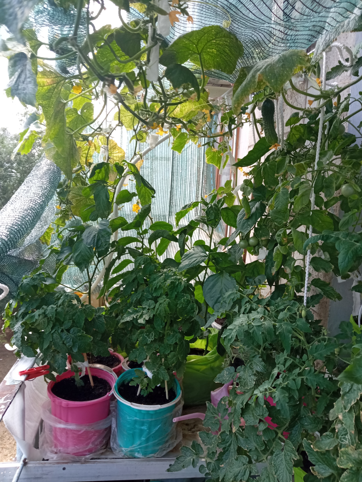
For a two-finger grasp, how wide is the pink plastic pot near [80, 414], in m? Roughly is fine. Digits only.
0.2

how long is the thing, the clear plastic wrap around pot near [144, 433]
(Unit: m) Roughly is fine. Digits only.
0.2

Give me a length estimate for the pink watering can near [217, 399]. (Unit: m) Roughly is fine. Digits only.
0.4

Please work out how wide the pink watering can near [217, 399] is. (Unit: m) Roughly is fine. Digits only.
0.2

